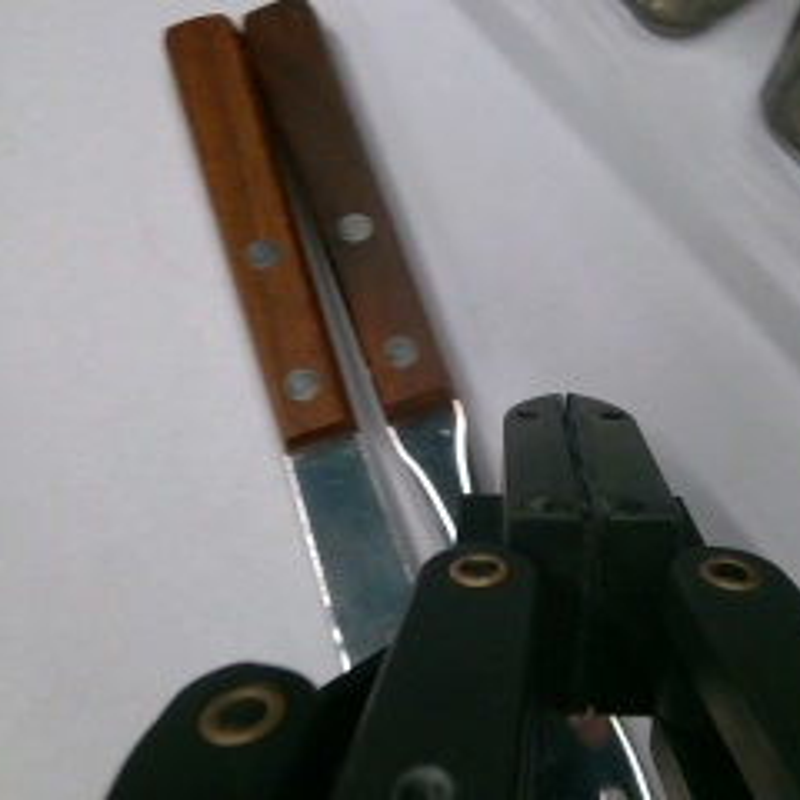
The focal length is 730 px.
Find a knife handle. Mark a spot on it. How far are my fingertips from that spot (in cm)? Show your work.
Where the fingertips would meet: pixel (547, 442), depth ≈ 11.2 cm
Knife handle: pixel (208, 51), depth ≈ 14.6 cm
Ahead = object depth - fingertip depth = 14.6 - 11.2 = 3.4 cm
Right of the fingertips ≈ -6.6 cm
Down from the fingertips ≈ -7.7 cm
Straight-line distance = sqrt(ahead^2 + right^2 + down^2) = sqrt(3.4^2 + (-6.6)^2 + (-7.7)^2) = 10.7 cm
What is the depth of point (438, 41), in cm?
15.9
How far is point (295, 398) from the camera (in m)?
0.122
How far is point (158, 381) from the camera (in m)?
0.133
